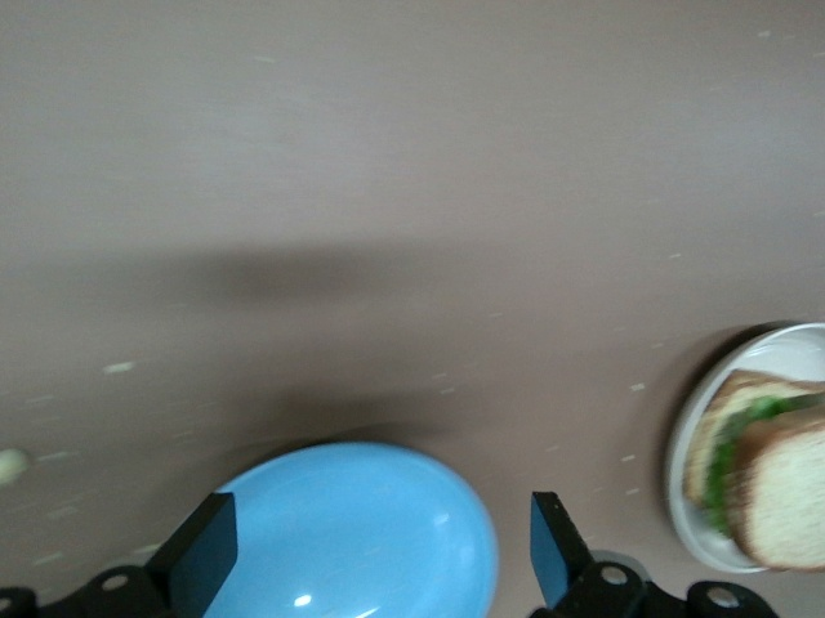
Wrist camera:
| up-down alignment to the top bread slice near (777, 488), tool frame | 6.3 cm down. |
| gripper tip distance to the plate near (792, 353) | 36.6 cm. |
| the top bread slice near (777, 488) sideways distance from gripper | 24.1 cm to the right. |
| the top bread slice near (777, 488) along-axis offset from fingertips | 14.8 cm. |
